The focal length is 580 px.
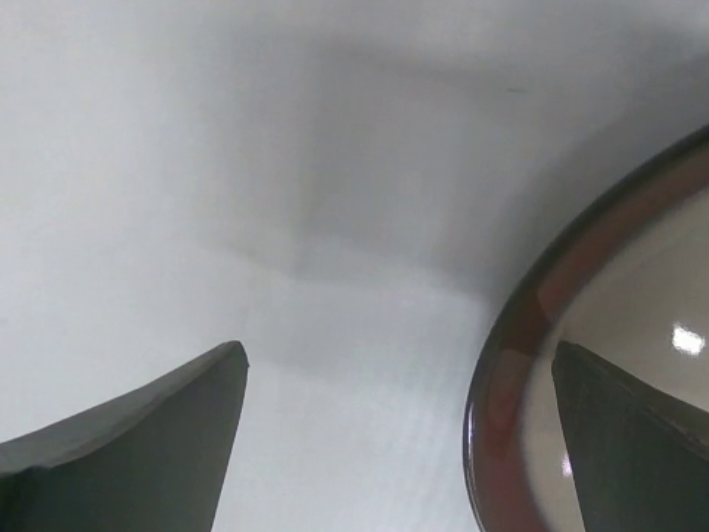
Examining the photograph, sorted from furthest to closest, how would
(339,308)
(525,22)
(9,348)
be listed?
(9,348) > (339,308) > (525,22)

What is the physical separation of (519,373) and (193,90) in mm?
118

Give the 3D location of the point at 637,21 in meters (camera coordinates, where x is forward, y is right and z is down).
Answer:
(0.125, 0.063, -0.054)

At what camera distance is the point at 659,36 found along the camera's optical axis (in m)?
0.125

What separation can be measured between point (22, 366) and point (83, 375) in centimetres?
2.8

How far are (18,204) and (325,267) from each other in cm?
10.7

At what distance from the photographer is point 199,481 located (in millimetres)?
120

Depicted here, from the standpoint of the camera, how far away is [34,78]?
17.7cm

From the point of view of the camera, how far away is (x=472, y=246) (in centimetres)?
15.6

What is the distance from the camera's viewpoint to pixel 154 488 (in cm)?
9.9

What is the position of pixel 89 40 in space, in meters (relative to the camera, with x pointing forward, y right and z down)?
(0.166, -0.073, -0.062)

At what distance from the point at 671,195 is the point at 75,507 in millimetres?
132

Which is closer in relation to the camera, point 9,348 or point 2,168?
point 2,168

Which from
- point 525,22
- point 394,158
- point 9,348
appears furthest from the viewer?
point 9,348

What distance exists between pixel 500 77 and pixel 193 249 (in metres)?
0.105

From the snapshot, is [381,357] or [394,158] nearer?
[394,158]

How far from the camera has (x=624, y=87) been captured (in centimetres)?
13.1

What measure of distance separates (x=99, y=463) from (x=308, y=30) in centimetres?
11.1

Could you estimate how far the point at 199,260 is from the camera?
0.186 metres

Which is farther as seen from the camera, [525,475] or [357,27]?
[525,475]

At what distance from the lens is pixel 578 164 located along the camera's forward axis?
14.0 centimetres

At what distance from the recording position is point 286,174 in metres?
0.165

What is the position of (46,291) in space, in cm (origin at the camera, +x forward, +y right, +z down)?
(21.2, -10.9, 0.9)
